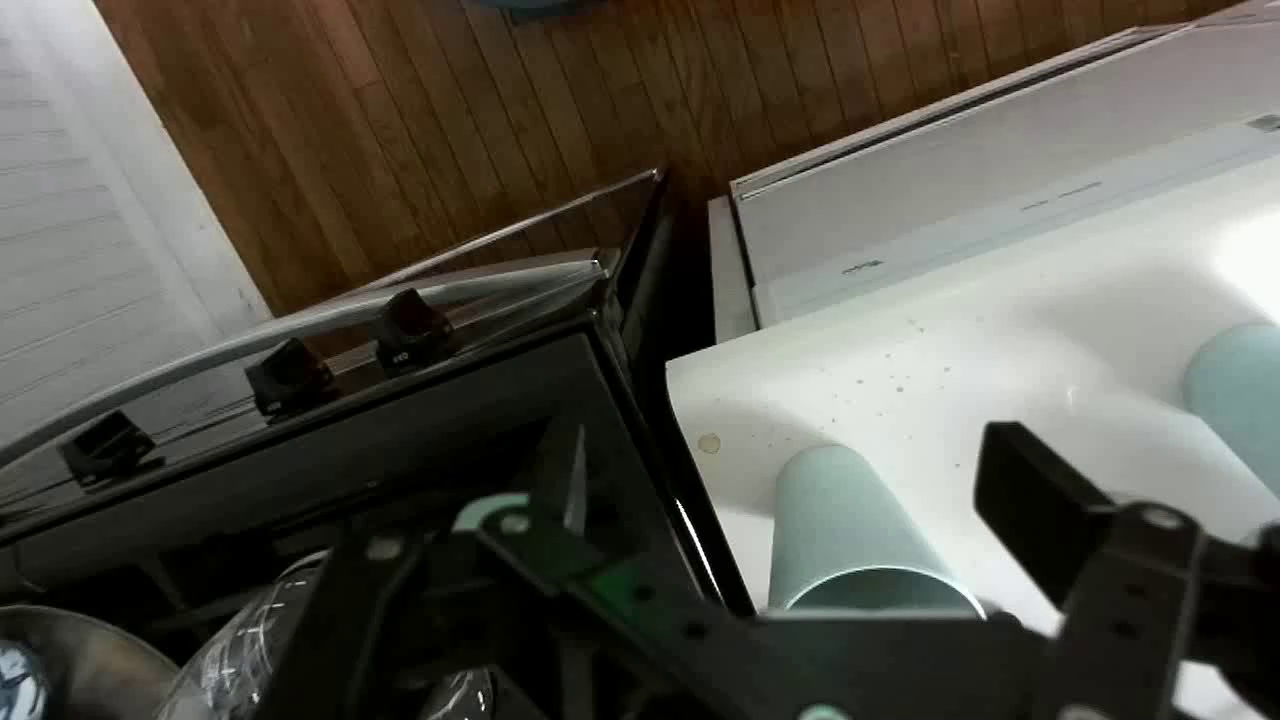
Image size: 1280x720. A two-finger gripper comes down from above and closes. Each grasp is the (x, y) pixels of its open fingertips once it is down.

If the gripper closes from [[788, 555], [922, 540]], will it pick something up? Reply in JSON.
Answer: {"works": false, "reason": "too_narrow"}

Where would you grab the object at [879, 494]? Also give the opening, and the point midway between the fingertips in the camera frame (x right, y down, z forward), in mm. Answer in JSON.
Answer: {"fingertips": [[747, 560], [966, 535]], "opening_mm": 89, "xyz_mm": [87, 76, 303]}

